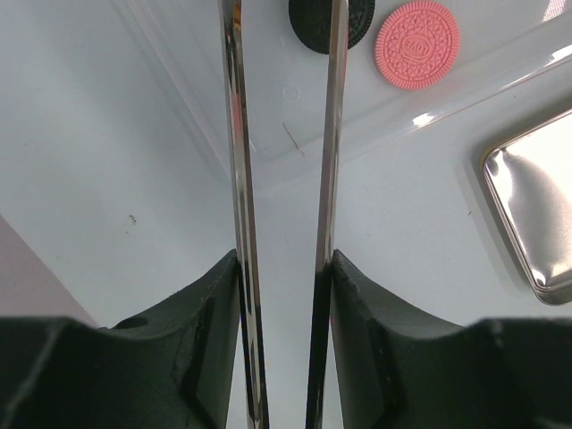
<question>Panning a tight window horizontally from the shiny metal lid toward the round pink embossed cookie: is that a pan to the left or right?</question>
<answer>Left</answer>
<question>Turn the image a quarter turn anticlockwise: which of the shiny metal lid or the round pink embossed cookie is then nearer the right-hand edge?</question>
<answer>The shiny metal lid</answer>
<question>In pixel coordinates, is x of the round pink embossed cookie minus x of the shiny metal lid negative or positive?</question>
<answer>Negative</answer>
